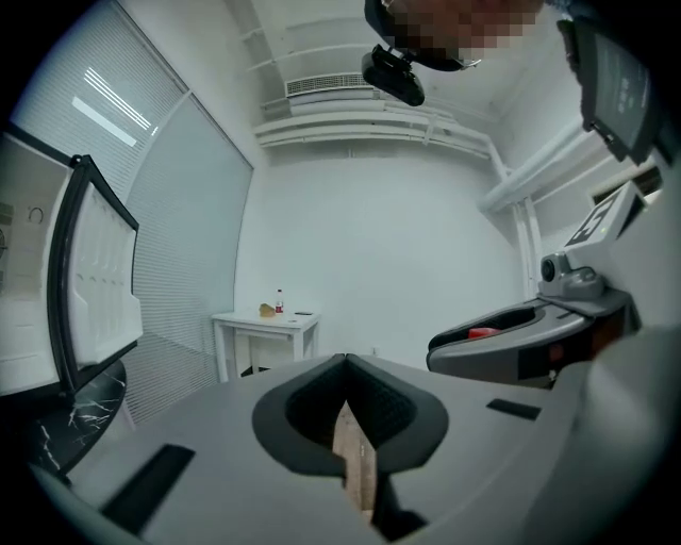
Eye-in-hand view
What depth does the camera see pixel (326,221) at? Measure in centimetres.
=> It's 164 cm away.
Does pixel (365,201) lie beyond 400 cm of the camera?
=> No.
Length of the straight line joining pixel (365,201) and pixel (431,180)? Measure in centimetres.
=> About 88 cm.
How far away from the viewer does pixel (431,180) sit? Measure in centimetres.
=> Looks like 163 cm.
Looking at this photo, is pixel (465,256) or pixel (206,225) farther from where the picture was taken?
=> My answer is pixel (465,256).
